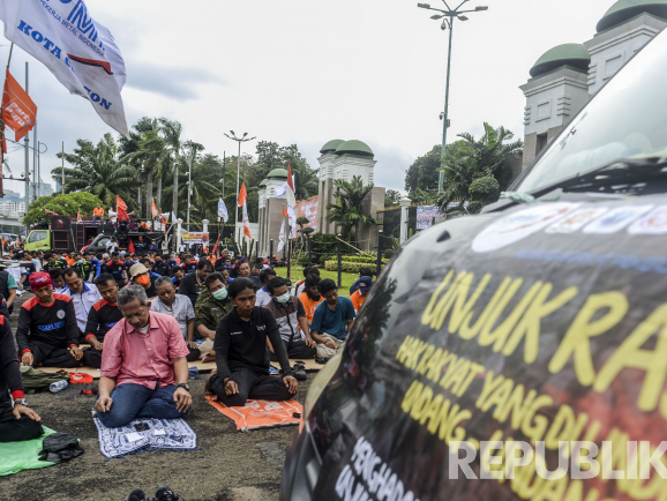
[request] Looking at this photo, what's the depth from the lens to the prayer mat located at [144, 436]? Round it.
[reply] 4.9 m.
